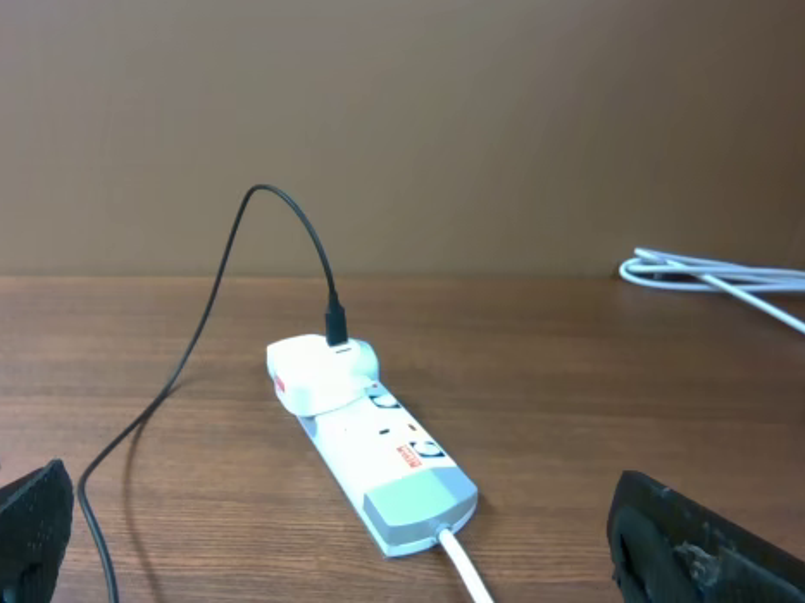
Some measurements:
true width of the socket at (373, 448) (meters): 0.066
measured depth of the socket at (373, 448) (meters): 0.346
